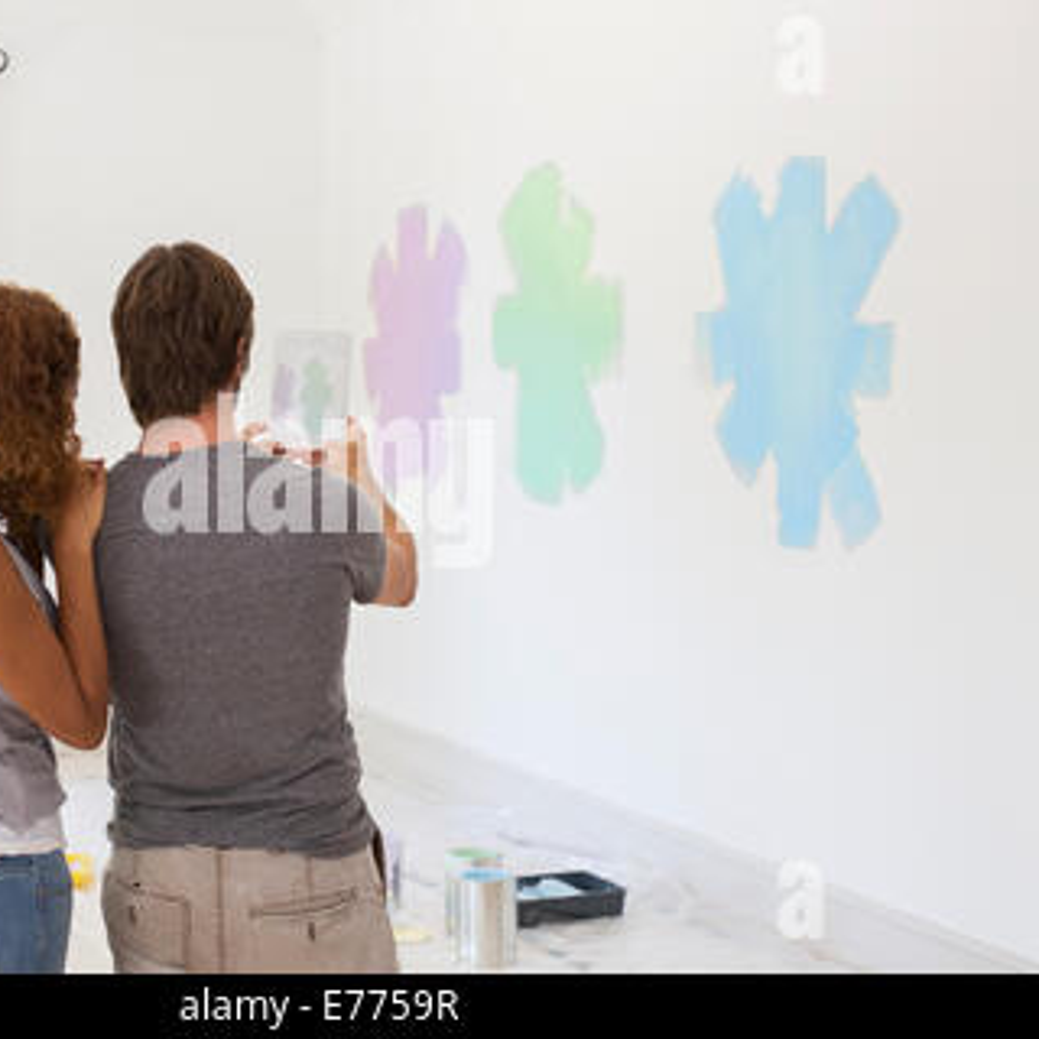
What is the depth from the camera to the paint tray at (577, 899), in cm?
481.2
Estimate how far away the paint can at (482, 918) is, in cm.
440.6
